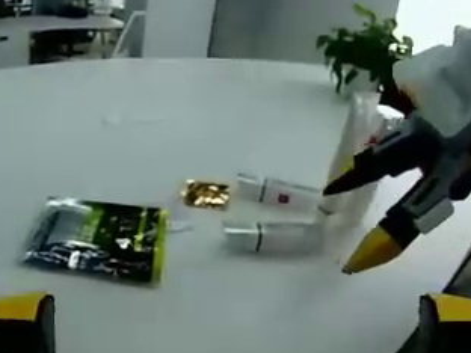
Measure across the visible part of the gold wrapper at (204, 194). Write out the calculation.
Physical size ≈ 6.5 cm
Edges: (181, 192), (228, 197)
Size in the image = √((228 − 181)² + (197 − 192)²) = 47 px
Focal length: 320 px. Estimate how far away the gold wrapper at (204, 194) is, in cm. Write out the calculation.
Distance from the camera = focal length × physical size ÷ size in the image = 320 × 6.5 ÷ 47 = 44.3 cm
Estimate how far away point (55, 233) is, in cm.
31.0
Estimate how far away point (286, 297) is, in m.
0.298
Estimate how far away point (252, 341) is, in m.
0.247
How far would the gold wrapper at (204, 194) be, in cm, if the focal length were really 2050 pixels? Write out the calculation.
Distance from the camera = focal length × physical size ÷ size in the image = 2050 × 6.5 ÷ 47 = 283.5 cm
